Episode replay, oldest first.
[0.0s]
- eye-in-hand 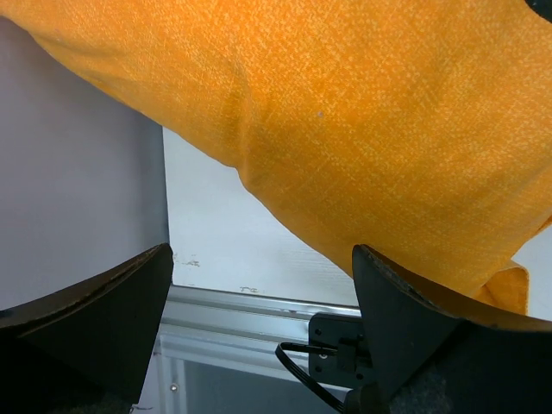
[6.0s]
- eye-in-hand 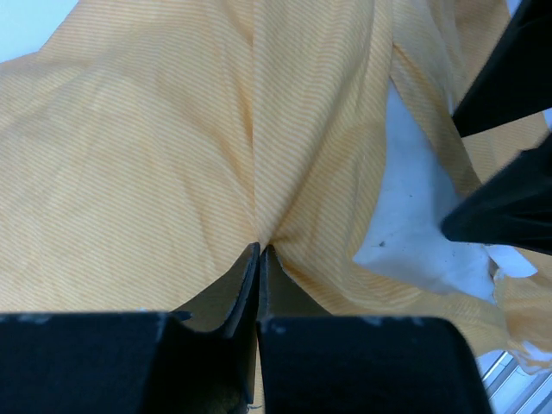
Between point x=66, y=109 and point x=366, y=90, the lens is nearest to point x=366, y=90.
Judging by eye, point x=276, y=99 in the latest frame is 151 mm from the camera.
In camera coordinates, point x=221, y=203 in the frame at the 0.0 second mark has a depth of 348 mm.
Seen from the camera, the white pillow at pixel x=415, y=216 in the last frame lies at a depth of 172 mm.
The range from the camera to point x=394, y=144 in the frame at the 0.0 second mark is 136 mm.
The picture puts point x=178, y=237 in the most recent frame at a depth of 189 mm.
